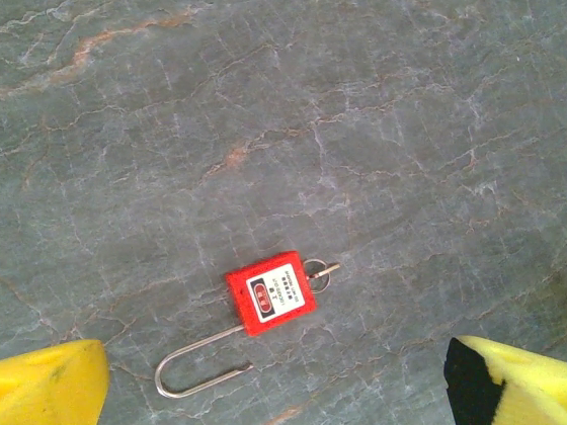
If I'm looking through this camera, how far away is the red plastic padlock @ [270, 292]?
237 mm
If I'm looking through this camera, how far away is the spot at [482, 191]?
325 mm
If I'm looking through this camera, how far away is the spot at [22, 416]?
64 mm
If I'm looking through this camera, how far away is the spot at [345, 377]?
267 mm
If I'm looking through this camera, how far away is the spot at [478, 76]?
341 mm
If I'm looking through this camera, how far away is the spot at [530, 148]?
349 mm
